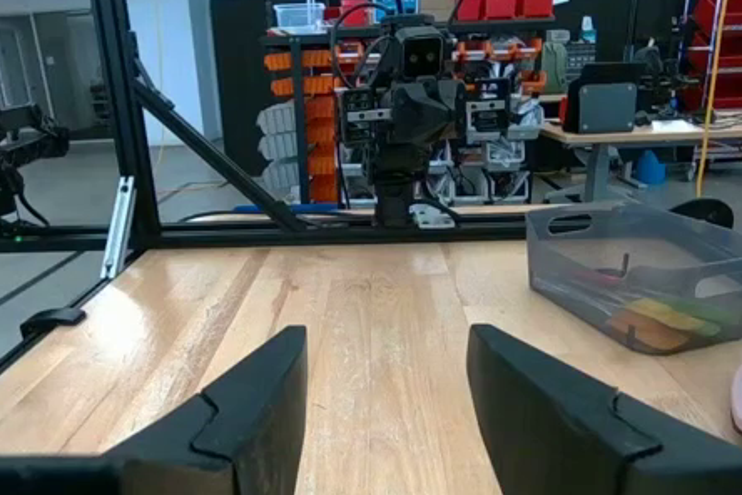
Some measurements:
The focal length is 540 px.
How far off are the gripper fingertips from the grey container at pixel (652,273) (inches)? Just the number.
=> 16.0
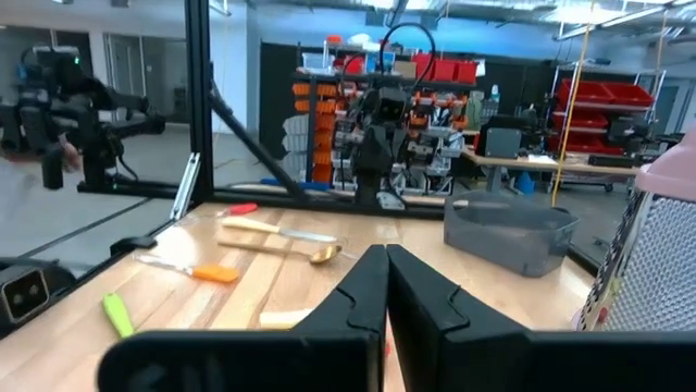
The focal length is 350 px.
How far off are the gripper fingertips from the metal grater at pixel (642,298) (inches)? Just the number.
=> 12.7
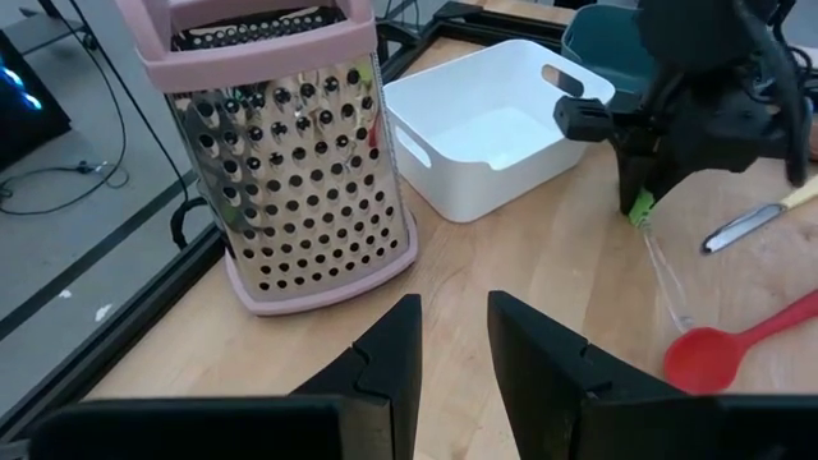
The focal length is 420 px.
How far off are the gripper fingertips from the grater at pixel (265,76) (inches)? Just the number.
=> 5.8
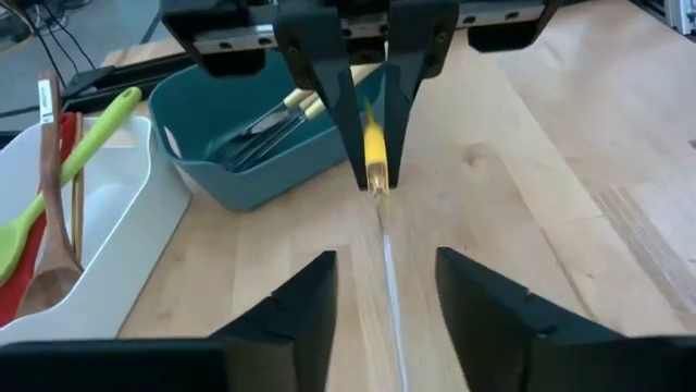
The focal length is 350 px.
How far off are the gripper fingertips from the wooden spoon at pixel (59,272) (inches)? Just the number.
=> 10.5
